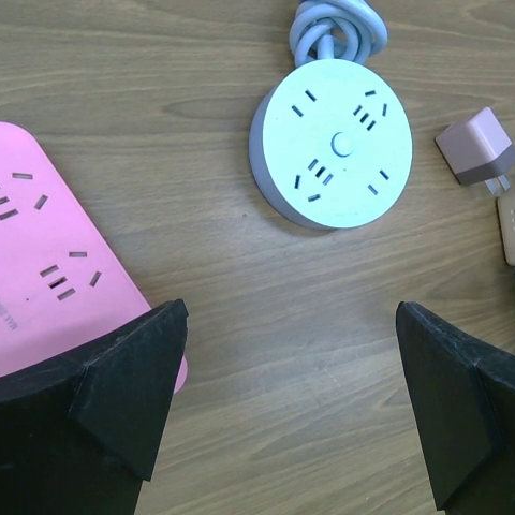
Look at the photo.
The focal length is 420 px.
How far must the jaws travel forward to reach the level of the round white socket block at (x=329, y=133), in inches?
Looks like 5.2 in.
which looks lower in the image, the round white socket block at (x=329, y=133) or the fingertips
The fingertips are lower in the image.
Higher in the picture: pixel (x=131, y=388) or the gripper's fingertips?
The gripper's fingertips are higher in the picture.
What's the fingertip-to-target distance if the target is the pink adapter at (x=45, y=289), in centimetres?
The gap is 11.4 cm.
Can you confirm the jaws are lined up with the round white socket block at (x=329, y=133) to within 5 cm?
yes
